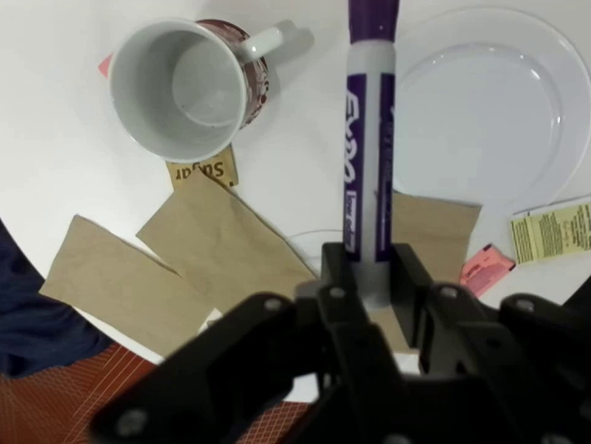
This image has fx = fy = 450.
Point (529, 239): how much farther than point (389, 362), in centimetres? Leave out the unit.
31.6
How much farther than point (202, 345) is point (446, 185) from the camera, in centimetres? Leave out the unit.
29.1
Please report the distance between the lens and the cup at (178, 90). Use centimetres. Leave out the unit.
37.8
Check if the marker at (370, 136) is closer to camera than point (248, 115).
Yes
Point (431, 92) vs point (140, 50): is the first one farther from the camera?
Yes
